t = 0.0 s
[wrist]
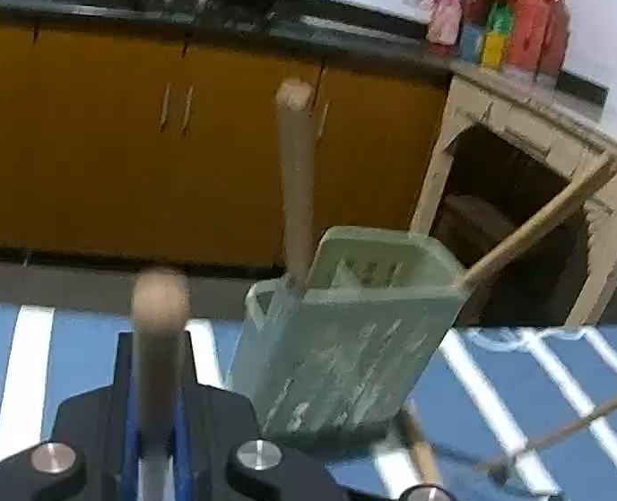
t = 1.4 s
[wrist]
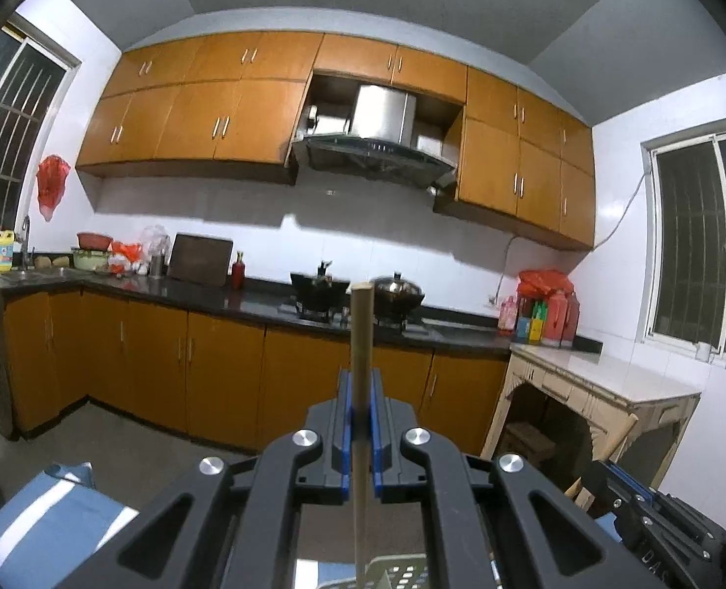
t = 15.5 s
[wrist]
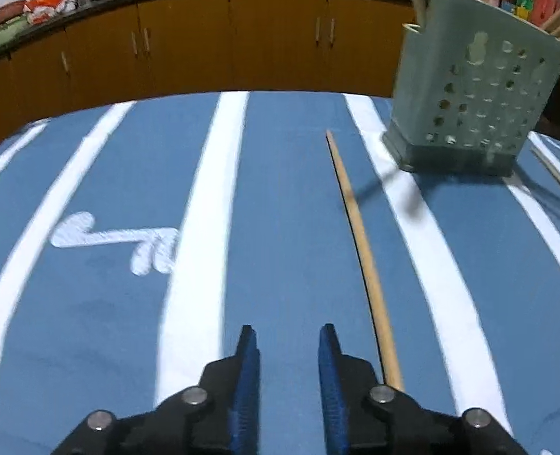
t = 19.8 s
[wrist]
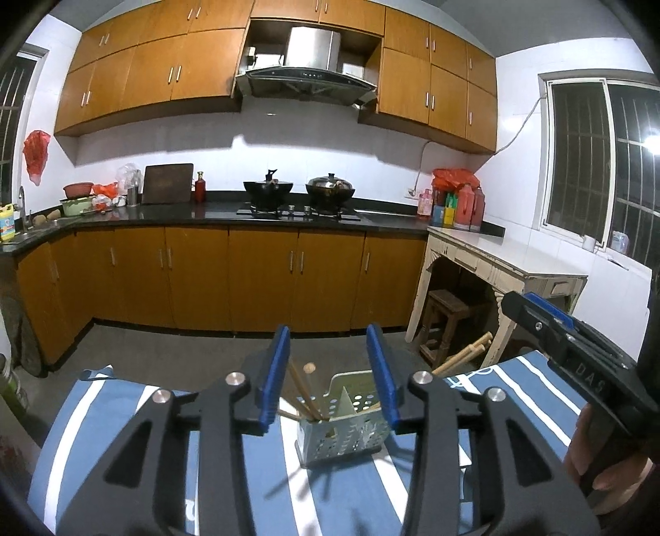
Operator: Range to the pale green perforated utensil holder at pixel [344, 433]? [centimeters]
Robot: That's 25.8 cm.
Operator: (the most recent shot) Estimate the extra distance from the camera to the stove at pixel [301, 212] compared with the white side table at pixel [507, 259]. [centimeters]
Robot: Approximately 61.7 cm.
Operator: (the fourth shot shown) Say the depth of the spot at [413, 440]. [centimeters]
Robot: Around 34.0 cm.
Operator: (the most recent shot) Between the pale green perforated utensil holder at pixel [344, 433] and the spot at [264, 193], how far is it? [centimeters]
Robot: I'd say 138.2 cm.
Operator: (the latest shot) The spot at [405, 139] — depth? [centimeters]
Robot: 183.1 cm from the camera.
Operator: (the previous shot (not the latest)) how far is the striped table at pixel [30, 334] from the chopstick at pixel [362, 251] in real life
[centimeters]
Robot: That's roughly 19.4 cm.
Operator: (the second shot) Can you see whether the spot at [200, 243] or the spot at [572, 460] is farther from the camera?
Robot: The spot at [200, 243] is deeper.
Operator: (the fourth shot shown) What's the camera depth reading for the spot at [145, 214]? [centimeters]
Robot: The camera is 124.6 cm from the spot at [145, 214].
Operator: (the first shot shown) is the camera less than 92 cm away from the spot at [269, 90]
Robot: no
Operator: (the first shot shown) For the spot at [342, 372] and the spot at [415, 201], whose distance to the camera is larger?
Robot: The spot at [415, 201] is further.
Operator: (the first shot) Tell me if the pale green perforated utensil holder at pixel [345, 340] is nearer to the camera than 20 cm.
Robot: no
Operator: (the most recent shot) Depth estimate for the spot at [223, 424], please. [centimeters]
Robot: Close to 6.1 cm.
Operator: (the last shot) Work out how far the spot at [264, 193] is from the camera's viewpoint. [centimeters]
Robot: The spot at [264, 193] sits about 141.4 cm away.
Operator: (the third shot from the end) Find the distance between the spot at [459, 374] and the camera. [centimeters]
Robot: 136.5 cm or so.
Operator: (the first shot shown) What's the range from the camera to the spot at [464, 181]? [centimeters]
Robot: The camera is 173.8 cm from the spot at [464, 181].
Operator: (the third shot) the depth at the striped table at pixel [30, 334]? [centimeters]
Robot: Depth: 12.8 cm.
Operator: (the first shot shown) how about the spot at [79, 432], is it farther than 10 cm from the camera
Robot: no
